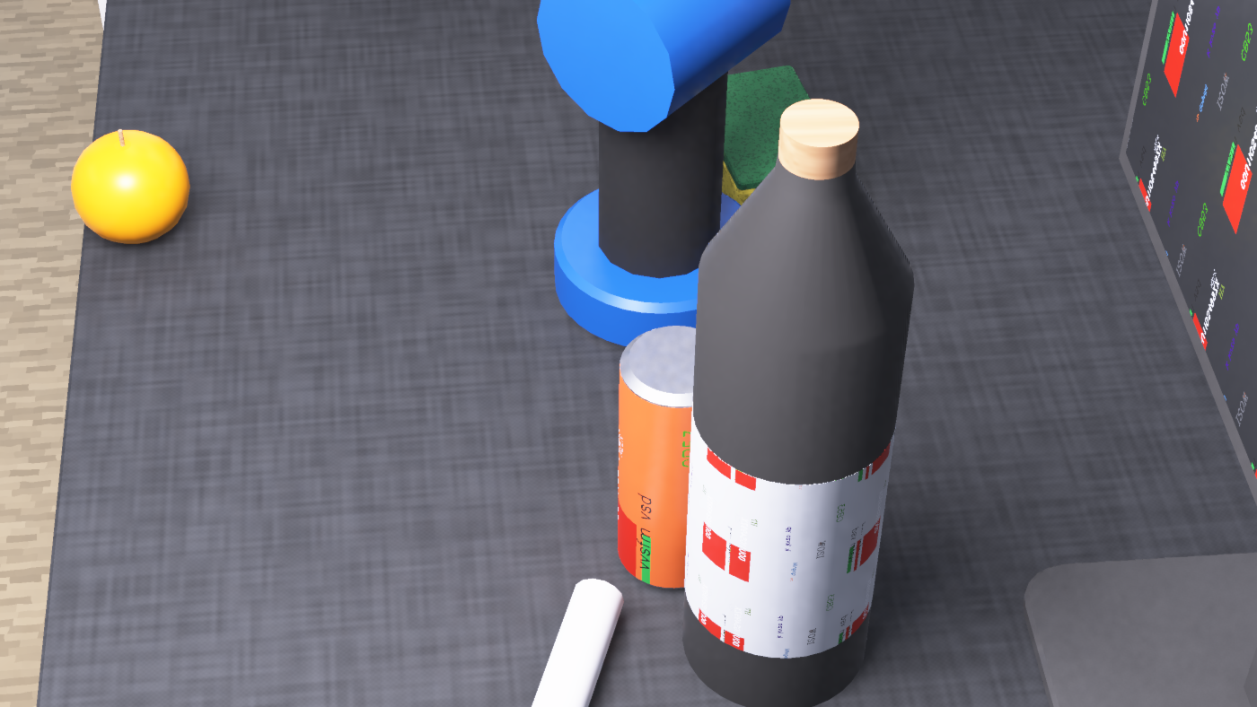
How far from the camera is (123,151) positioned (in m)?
1.22

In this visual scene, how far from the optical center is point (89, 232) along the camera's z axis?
1.26 metres

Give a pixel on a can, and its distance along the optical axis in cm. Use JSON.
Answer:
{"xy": [655, 454], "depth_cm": 100.7}

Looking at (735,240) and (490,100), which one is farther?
(490,100)

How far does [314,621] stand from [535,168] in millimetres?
362

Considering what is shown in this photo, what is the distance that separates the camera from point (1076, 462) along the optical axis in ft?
3.74

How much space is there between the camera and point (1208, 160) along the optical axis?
3.293 feet

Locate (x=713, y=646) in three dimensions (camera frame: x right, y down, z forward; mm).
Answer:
(39, 135, 1010)

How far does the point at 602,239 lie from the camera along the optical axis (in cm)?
119.7

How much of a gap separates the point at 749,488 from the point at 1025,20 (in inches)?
24.00

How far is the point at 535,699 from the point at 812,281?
0.864 ft

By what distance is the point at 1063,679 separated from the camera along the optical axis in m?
1.02

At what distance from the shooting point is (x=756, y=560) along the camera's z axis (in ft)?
3.13

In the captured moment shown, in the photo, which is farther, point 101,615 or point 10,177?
point 10,177

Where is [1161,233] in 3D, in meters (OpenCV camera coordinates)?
(0.262, -0.059, 1.078)

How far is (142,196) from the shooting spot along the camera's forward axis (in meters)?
1.22

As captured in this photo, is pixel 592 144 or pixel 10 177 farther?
pixel 10 177

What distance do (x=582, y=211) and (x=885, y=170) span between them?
0.659 feet
